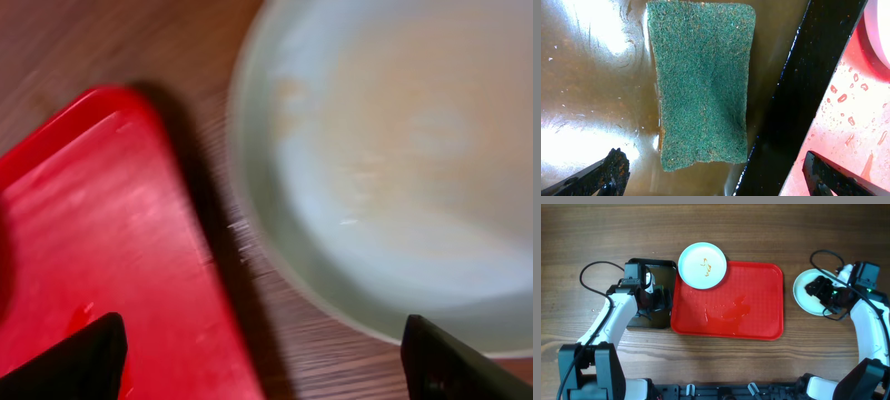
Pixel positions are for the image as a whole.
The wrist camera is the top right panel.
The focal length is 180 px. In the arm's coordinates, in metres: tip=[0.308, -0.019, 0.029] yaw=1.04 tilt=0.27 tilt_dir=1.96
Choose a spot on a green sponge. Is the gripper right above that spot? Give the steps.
Green sponge: pixel (702, 81)
Going straight down, the gripper lands at: (705, 134)
Error right in the image ≈ -0.002 m
Error up in the image ≈ 0.037 m
Image right, in the arm's axes = (cos(yaw), sin(yaw)) = (cos(1.04), sin(1.04)) = (0.506, 0.862)
Image up, in the arm's axes = (-sin(yaw), cos(yaw)) = (-0.862, 0.506)
Move = error right * image right + error up * image up = -0.002 * (0.506, 0.862) + 0.037 * (-0.862, 0.506) = (-0.033, 0.017) m
Target = tip + move = (0.308, -0.019) + (-0.033, 0.017) = (0.275, -0.002) m
Distance to move = sqrt((-0.033)^2 + 0.017^2) = 0.037 m
Lined up (within 0.02 m)? 0.037 >= 0.02, so no
